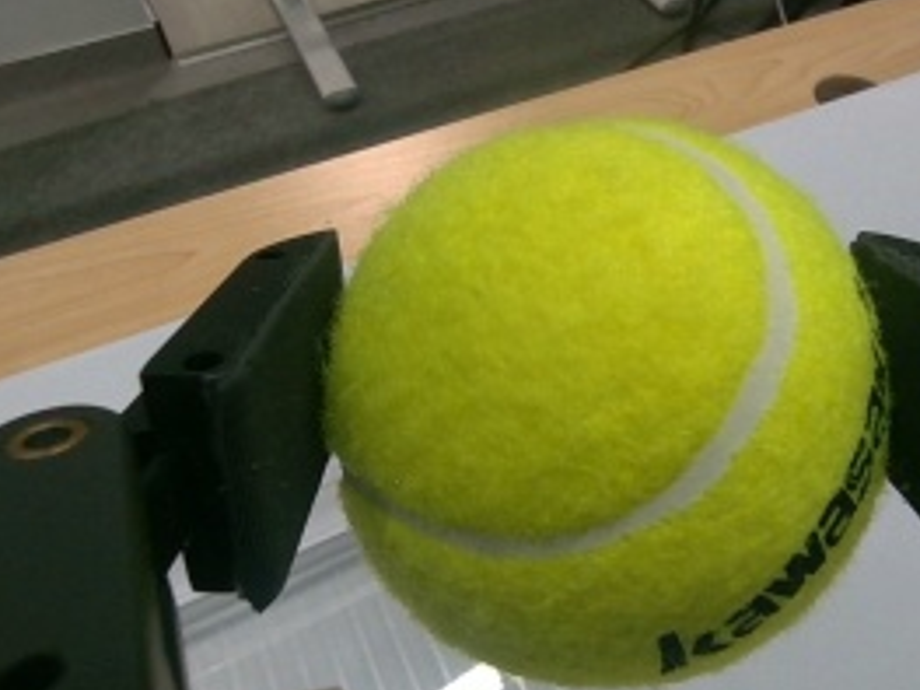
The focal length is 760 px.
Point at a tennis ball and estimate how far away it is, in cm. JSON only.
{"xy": [610, 408], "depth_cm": 7.6}
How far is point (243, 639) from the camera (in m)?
0.252
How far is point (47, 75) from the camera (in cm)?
151.4
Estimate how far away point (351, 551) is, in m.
0.272
